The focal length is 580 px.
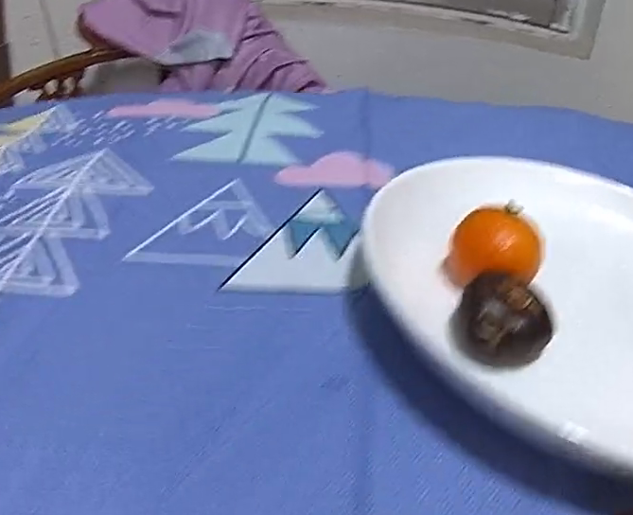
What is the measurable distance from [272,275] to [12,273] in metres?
0.145

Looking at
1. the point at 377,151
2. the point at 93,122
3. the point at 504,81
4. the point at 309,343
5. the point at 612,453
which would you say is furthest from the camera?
the point at 504,81

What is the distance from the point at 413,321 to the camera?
21.1cm

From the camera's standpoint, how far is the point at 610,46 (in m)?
1.269

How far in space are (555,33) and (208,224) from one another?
1305 millimetres

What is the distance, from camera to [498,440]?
0.694 ft

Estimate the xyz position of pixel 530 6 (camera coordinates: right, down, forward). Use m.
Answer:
(0.515, -0.670, 1.329)

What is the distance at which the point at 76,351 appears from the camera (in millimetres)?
243

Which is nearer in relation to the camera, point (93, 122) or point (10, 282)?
point (10, 282)

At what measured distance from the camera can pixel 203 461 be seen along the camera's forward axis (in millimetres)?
198

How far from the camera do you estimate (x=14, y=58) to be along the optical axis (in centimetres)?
122.2

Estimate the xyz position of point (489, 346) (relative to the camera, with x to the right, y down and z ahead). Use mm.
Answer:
(69, 35, 225)

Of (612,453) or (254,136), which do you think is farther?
(254,136)

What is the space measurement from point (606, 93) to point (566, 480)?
1.408 m

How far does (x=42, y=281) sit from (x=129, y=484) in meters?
0.143

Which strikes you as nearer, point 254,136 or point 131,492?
point 131,492

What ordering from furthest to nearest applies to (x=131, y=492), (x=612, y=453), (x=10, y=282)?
1. (x=10, y=282)
2. (x=131, y=492)
3. (x=612, y=453)

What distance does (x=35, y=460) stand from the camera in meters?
0.192

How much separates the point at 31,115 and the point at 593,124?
556 mm

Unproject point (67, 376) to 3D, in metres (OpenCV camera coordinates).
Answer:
(-0.107, 0.046, 0.230)

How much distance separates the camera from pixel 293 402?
0.735 feet

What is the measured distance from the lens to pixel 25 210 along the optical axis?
34.7cm

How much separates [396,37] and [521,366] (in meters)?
1.193
